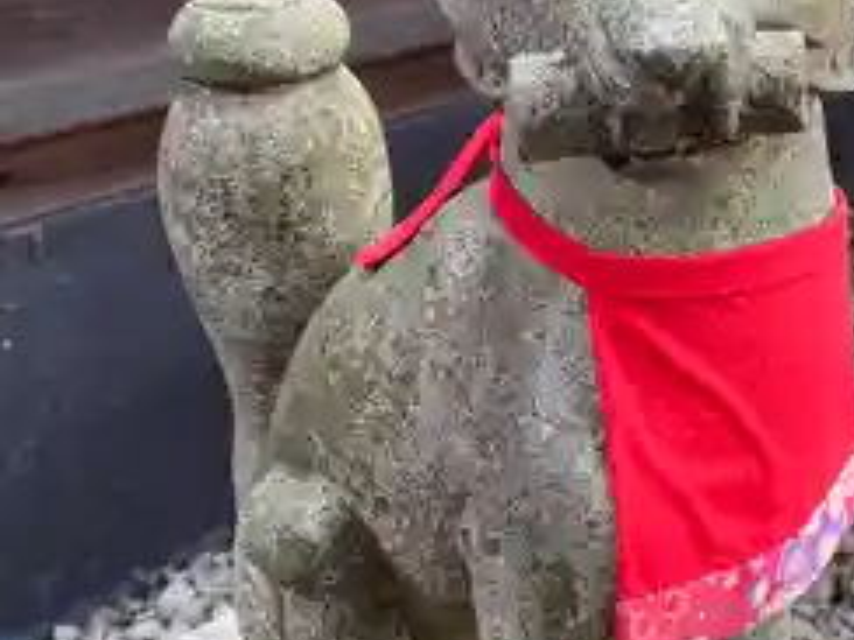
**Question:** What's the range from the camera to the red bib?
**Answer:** The red bib sits about 90.3 centimetres away.

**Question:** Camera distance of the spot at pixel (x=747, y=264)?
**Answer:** 88.6 centimetres or so.

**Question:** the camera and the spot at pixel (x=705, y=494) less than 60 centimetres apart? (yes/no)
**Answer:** no

